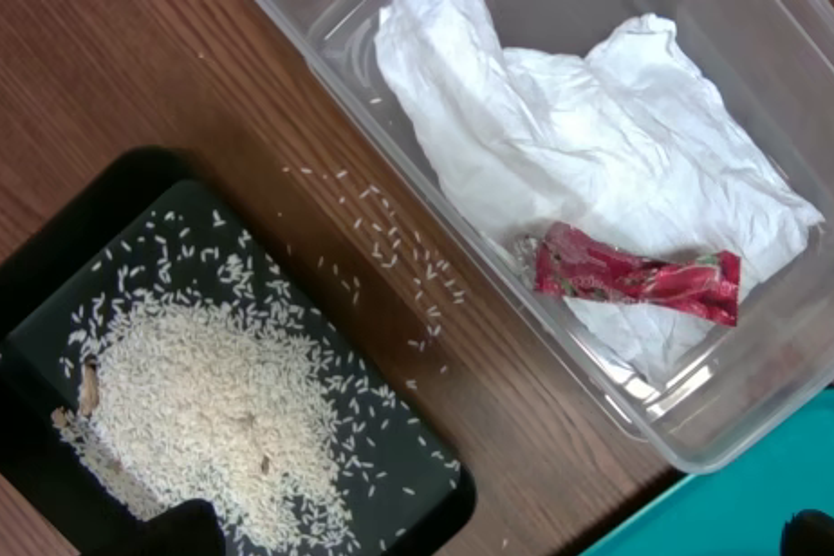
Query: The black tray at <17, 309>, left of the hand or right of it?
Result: Relative to the end effector, the black tray falls on the left.
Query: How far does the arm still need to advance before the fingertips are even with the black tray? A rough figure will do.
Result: Along the gripper's pointing direction, the black tray lies ahead of the fingertips by 24cm.
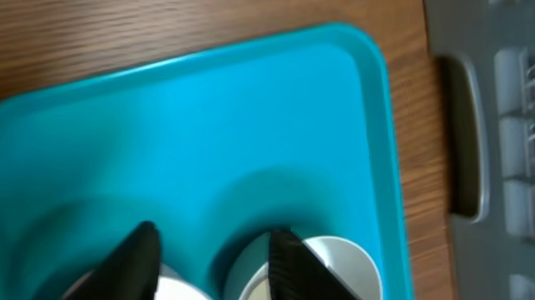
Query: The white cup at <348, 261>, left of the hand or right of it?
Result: Relative to the end effector, the white cup at <348, 261> falls on the right.
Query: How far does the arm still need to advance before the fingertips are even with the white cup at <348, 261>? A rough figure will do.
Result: Along the gripper's pointing direction, the white cup at <348, 261> lies ahead of the fingertips by 13cm.
